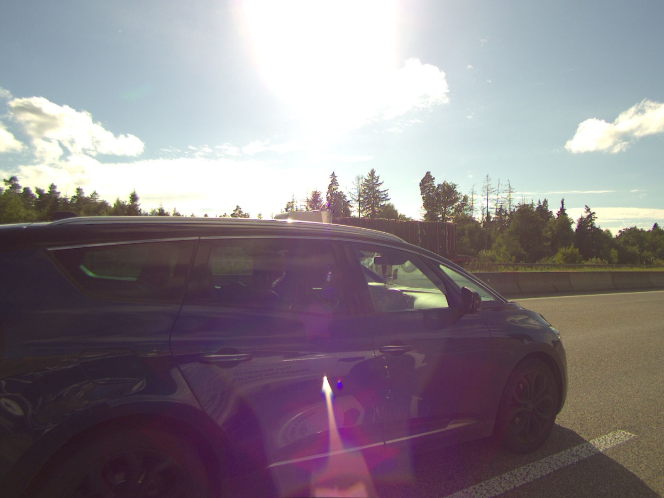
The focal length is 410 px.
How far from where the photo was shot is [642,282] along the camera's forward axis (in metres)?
21.2

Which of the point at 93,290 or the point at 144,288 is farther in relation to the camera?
the point at 93,290

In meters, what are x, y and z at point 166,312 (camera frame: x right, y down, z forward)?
(-0.74, 0.27, 1.80)

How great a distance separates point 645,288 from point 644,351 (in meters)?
14.8

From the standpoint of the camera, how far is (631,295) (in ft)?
48.7

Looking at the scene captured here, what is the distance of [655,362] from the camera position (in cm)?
577

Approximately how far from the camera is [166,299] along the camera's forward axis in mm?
1845

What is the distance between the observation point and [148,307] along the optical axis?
1.80 meters

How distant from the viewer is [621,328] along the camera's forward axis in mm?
8333

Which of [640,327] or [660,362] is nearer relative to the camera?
[660,362]

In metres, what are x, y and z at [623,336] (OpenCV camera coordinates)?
(5.35, 1.54, 7.56)

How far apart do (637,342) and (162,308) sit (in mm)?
7897

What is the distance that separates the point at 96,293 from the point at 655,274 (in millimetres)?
27150

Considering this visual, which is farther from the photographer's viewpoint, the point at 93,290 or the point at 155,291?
the point at 93,290

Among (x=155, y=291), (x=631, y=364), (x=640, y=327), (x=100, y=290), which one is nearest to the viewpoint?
(x=155, y=291)

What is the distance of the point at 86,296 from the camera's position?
251 centimetres

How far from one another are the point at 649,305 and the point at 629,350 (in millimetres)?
7399

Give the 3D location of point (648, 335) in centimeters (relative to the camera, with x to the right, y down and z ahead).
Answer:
(587, 155, 767)

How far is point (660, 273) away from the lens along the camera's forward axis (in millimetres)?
22386

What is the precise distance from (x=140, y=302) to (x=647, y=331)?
940cm

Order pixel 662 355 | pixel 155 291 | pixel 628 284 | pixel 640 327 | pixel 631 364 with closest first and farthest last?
pixel 155 291
pixel 631 364
pixel 662 355
pixel 640 327
pixel 628 284

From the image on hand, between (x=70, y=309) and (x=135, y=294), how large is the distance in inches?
38.3

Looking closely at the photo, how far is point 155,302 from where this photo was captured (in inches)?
70.4
